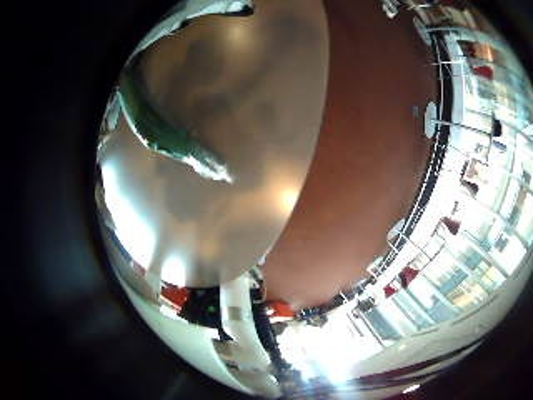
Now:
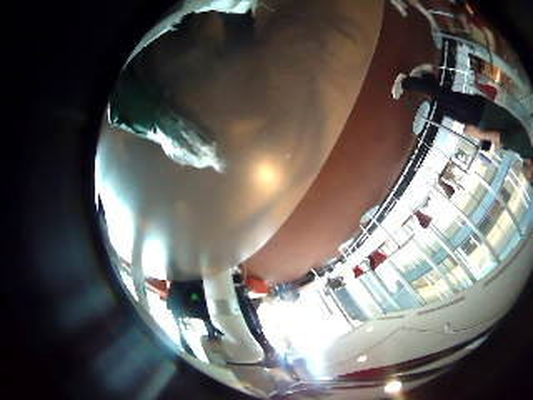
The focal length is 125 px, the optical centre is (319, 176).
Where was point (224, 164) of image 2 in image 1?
[236, 177]
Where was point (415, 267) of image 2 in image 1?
[450, 278]
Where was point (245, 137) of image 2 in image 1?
[246, 160]
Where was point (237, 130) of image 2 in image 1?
[240, 156]
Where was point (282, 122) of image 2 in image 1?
[267, 148]
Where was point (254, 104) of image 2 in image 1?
[247, 139]
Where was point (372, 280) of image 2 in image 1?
[405, 298]
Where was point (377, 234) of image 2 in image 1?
[406, 248]
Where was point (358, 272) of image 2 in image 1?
[390, 291]
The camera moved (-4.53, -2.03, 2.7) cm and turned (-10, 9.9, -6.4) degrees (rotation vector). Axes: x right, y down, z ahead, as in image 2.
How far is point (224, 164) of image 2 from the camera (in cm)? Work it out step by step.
In image 1: (236, 177)
Lens distortion: too large to triangulate
Depth ≈ 7.5 cm
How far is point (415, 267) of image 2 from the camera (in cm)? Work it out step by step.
In image 1: (450, 278)
Lens distortion: too large to triangulate
Depth ≈ 295.5 cm
